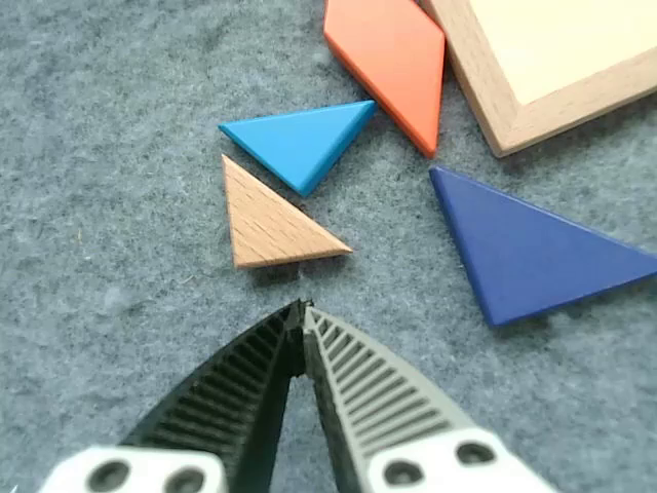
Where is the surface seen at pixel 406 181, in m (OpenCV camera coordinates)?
(0.023, -0.020, 0.138)

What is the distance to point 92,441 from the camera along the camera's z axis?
146mm

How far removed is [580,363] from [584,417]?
0.047 feet

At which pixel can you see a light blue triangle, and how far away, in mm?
[301, 141], 134 mm

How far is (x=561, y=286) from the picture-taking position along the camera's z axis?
0.393 ft

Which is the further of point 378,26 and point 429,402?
point 378,26

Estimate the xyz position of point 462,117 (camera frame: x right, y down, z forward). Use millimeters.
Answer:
(40, -38, 137)

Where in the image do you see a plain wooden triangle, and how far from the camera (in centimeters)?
(269,220), 13.3 centimeters

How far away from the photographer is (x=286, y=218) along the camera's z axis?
0.13m

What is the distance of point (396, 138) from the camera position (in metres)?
0.14

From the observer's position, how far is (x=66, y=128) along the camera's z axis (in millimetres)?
157

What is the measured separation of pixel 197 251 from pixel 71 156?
5.6cm

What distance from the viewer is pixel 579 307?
0.13m

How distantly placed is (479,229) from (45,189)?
14.0 centimetres

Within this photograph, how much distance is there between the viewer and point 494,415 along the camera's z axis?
12.8 centimetres

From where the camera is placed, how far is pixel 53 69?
160 millimetres

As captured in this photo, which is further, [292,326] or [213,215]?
[213,215]

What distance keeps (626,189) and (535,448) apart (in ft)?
0.25

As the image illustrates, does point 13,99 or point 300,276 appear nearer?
point 300,276
